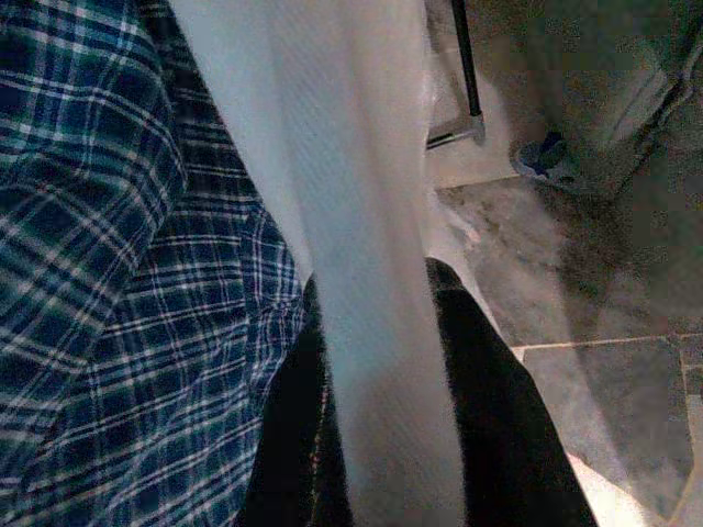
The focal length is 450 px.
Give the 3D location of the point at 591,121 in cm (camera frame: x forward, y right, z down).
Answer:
(43.9, 23.9, -13.9)

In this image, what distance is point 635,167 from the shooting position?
1.509ft

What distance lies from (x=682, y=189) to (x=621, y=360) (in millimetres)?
293

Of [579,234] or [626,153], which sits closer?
[626,153]

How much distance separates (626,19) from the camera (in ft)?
1.139

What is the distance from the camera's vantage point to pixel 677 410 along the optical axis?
57.9 cm

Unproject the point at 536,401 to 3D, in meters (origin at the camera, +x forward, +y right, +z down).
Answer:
(0.069, 0.029, 0.022)

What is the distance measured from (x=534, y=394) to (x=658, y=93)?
0.382 metres

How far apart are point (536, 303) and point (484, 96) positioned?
0.352m

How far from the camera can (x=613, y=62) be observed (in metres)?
0.373

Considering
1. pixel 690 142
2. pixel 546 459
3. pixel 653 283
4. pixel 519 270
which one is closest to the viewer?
pixel 546 459

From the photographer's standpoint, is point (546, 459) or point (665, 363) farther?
point (665, 363)

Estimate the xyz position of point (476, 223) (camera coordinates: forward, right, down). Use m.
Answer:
(0.700, 0.197, -0.059)

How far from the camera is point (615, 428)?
59.4 centimetres

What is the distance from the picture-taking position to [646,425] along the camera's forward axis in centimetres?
58.5

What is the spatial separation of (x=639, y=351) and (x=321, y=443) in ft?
2.229

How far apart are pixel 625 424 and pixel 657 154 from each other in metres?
0.375

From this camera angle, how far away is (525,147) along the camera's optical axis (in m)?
0.682

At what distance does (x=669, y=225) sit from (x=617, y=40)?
0.206 metres

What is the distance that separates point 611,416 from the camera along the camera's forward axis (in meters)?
0.598

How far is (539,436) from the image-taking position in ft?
0.205

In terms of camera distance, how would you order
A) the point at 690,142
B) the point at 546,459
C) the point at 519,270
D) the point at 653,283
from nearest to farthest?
the point at 546,459, the point at 690,142, the point at 653,283, the point at 519,270
